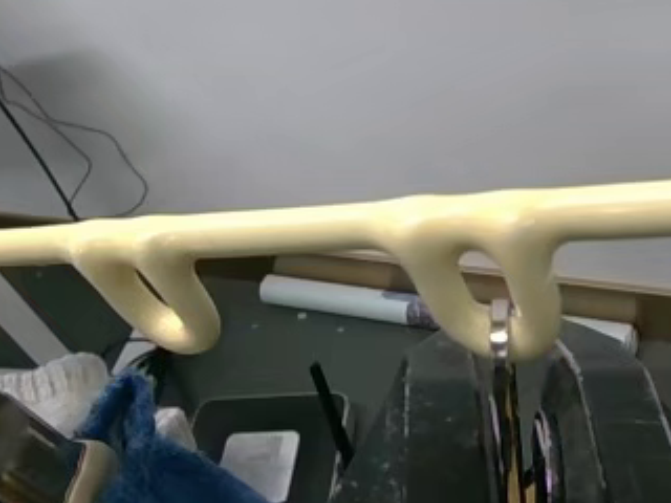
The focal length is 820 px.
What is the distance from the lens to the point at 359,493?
0.220 feet

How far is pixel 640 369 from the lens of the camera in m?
0.077

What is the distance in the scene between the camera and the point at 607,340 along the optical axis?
8.2 centimetres

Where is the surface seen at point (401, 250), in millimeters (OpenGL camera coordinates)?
(7, 0, -83)

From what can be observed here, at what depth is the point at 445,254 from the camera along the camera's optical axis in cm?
8.1

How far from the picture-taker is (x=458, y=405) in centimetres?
7.3

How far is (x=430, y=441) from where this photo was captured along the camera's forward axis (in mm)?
70

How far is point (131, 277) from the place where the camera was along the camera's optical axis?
0.095 m

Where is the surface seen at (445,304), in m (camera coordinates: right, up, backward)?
(0.011, -0.006, -0.084)

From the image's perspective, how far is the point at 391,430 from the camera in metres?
0.072

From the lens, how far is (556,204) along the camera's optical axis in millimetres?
75

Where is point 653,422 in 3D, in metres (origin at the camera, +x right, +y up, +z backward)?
(0.028, -0.015, -0.070)
